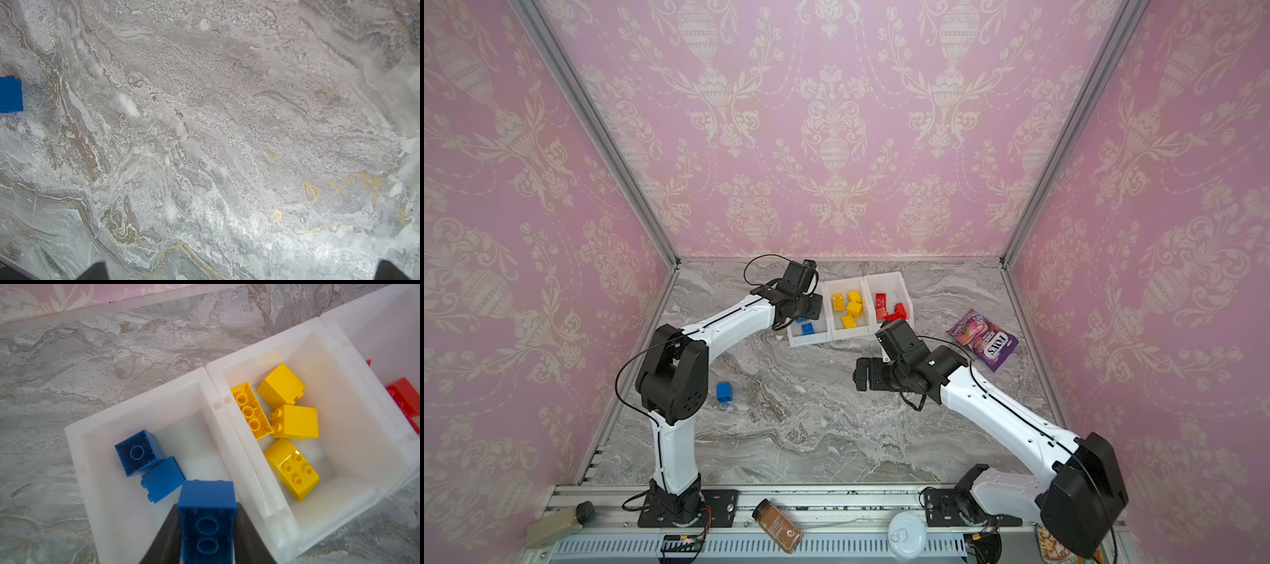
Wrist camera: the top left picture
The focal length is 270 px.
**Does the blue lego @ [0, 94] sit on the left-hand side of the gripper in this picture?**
yes

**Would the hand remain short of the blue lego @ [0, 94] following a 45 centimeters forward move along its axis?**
no

